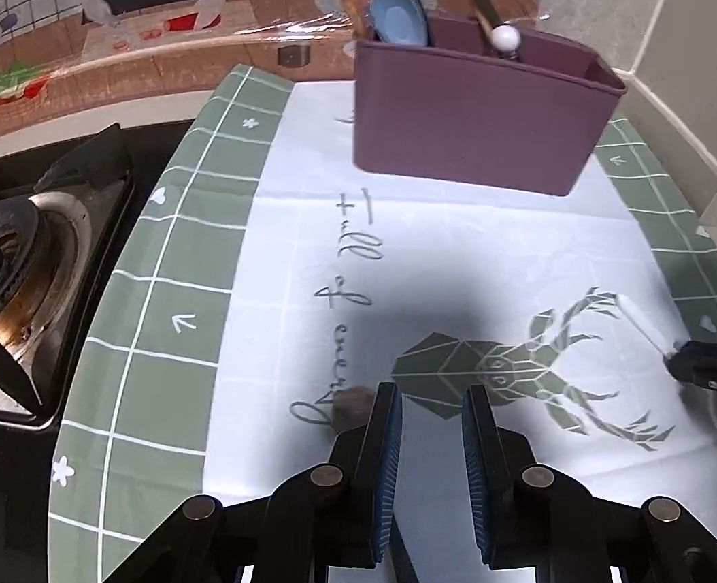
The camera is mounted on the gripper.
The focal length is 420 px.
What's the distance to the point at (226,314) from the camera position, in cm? 22.6cm.
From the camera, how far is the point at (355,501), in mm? 72mm.
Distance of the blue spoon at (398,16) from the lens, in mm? 259mm.
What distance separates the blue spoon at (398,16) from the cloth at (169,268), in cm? 23.4cm.
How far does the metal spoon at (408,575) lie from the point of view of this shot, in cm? 15.0cm.
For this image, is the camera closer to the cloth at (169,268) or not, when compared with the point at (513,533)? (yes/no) No.
